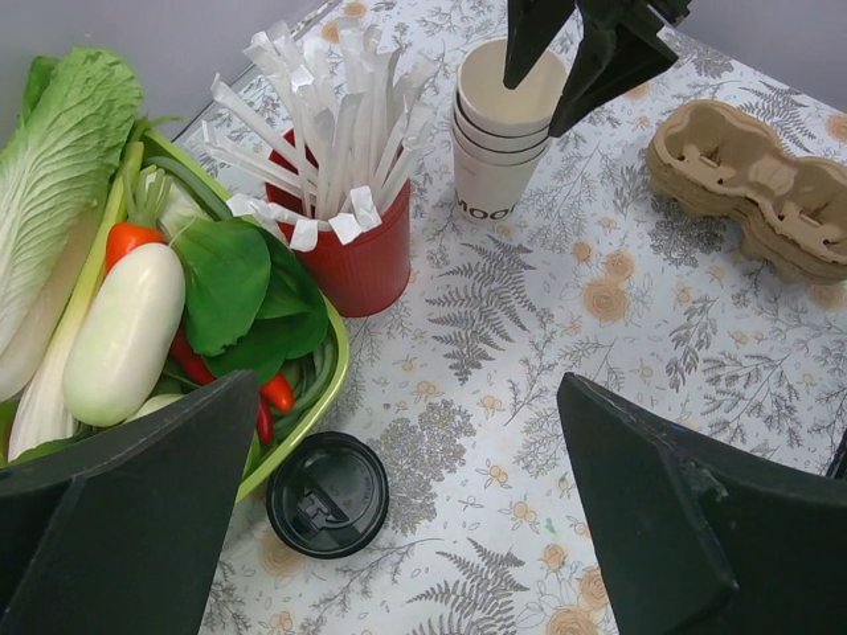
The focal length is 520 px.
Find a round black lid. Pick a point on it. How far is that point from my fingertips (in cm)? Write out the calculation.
Where the fingertips would meet: at (408, 385), depth ≈ 14.9 cm
Round black lid: at (327, 492), depth ≈ 41.0 cm
Ahead = object depth - fingertip depth = 41.0 - 14.9 = 26.1 cm
Right of the fingertips ≈ -6.6 cm
Down from the fingertips ≈ 11.7 cm
Straight-line distance = sqrt(ahead^2 + right^2 + down^2) = sqrt(26.1^2 + (-6.6)^2 + 11.7^2) = 29.4 cm
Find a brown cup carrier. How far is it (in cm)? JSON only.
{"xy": [719, 159], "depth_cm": 52.2}
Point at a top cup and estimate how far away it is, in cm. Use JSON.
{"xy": [483, 66], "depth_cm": 41.1}
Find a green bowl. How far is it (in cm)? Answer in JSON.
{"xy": [156, 146], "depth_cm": 47.2}
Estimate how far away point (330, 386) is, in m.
0.39
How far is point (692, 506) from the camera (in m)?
0.08
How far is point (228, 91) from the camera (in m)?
0.33
